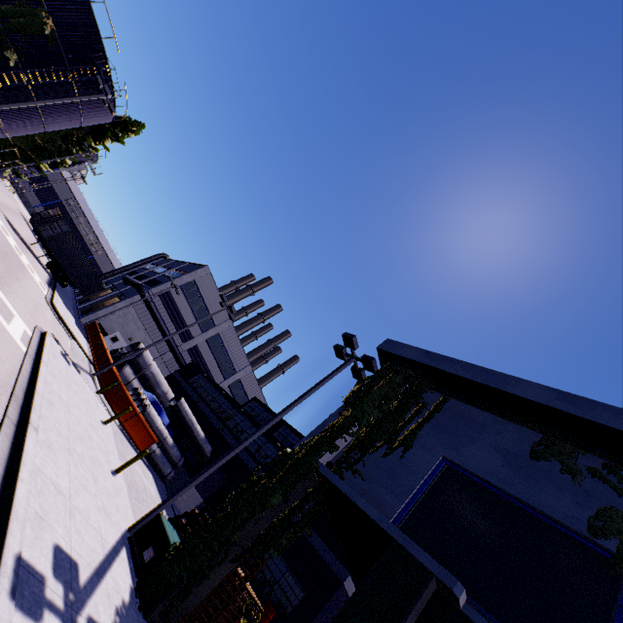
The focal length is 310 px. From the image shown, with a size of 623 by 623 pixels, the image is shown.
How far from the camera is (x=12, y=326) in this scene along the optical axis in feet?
35.9

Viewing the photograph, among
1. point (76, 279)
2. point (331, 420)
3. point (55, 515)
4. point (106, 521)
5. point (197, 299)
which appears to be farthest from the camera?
point (197, 299)

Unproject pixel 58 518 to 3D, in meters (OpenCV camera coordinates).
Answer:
(-4.81, 3.94, 5.93)

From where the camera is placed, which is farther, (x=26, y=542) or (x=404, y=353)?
(x=404, y=353)

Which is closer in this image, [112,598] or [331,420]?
[112,598]

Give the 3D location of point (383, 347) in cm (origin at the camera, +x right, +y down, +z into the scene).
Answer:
(287, 142, 1248)

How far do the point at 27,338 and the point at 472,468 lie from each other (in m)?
15.9

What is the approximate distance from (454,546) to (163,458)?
2113 cm

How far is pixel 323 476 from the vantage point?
892 centimetres

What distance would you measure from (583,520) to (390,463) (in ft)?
14.0

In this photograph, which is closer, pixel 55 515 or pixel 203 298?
pixel 55 515

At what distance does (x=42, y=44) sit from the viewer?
23297 millimetres

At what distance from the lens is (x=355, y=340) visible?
13273 millimetres

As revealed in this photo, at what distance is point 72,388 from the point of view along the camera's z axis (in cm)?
1260

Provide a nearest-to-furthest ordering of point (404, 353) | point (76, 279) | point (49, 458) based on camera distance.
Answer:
1. point (49, 458)
2. point (404, 353)
3. point (76, 279)

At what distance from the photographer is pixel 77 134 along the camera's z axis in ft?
127

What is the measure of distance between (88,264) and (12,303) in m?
24.2

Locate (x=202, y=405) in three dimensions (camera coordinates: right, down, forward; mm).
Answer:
(-10431, 9028, 29938)

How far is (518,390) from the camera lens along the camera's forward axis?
8781mm

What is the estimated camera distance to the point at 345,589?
14.6 m

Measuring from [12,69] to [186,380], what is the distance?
2957cm

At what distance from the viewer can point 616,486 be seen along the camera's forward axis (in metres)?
7.05

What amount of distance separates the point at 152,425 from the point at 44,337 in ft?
35.2
